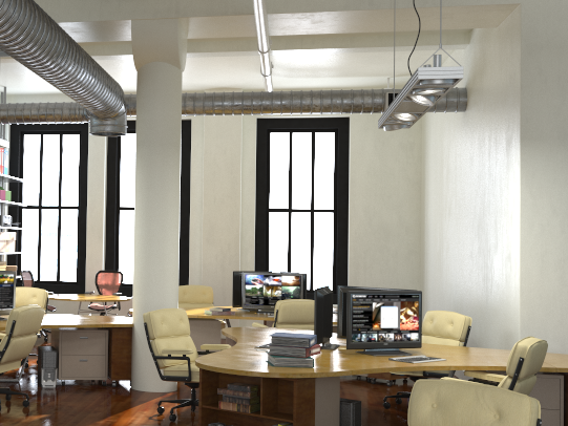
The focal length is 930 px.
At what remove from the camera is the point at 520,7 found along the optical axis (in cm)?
1028

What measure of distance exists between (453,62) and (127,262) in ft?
38.5

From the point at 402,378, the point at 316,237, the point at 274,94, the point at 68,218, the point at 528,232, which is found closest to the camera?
the point at 528,232

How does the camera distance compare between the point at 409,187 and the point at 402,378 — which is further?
the point at 409,187

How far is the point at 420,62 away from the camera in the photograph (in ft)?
48.9

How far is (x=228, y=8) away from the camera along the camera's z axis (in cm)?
1026

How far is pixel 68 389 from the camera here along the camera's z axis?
10174mm

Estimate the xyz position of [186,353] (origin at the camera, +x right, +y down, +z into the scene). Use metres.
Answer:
(-0.88, 1.29, 8.67)

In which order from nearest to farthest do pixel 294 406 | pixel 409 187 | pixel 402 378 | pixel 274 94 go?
1. pixel 294 406
2. pixel 402 378
3. pixel 274 94
4. pixel 409 187

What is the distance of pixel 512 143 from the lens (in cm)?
1052

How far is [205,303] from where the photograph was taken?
47.9ft

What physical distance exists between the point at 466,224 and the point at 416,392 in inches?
318

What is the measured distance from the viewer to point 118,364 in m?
10.6

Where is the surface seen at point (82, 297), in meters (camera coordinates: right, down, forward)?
(-3.20, 1.38, 14.91)

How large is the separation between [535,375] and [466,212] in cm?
458

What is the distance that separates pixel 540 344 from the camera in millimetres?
7698

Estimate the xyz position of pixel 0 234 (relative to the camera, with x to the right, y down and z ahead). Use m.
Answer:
(-4.74, 0.38, 15.39)

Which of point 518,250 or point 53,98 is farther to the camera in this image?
point 53,98

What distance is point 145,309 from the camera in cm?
1044

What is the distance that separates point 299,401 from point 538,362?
1.82 metres

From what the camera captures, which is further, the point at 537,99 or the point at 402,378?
the point at 402,378

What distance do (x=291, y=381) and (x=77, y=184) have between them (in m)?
16.7

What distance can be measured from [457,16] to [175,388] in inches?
198
